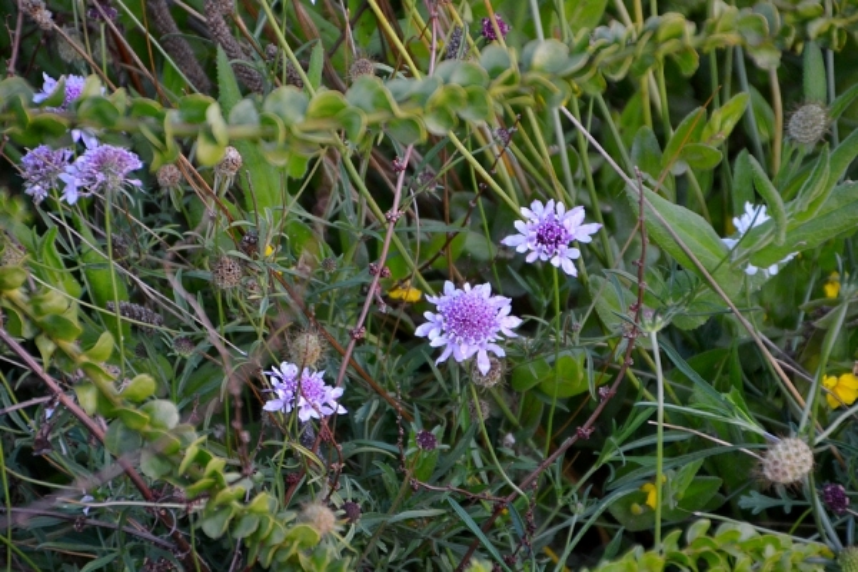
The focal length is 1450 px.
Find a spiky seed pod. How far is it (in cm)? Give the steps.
Location: (137, 313)
Edges: (106, 303), (163, 323)
Span in the image = √((163 − 106)² + (323 − 303)²) = 60 px
Physical span ≈ 2.4 cm
Depth = focal length × physical span / span in the image = 1450 × 2.4 / 60 = 58.0 cm
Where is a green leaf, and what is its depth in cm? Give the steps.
Location: (684, 139)
Edges: (665, 169), (701, 107)
Span in the image = √((701 − 665)² + (169 − 107)²) = 72 px
Physical span ≈ 3.0 cm
Depth = focal length × physical span / span in the image = 1450 × 3.0 / 72 = 60.4 cm
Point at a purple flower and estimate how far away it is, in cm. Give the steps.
Location: (468, 323)
Edges: (419, 326), (519, 323)
Span in the image = √((519 − 419)² + (326 − 323)²) = 100 px
Physical span ≈ 3.8 cm
Depth = focal length × physical span / span in the image = 1450 × 3.8 / 100 = 55.1 cm
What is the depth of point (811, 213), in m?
0.550
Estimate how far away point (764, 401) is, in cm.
61.3
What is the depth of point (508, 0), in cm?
69.0
